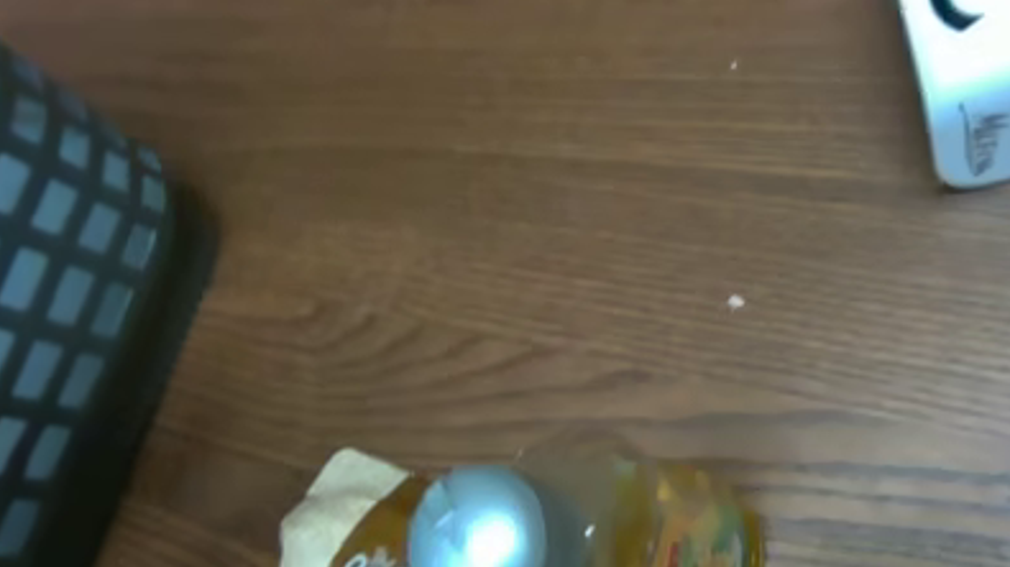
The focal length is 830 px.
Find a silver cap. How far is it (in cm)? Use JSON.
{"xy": [476, 537], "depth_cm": 15.7}
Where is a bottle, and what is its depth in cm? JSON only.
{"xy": [584, 547], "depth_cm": 17.7}
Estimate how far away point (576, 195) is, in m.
0.38
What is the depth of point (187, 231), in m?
0.43
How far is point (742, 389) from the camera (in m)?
0.32
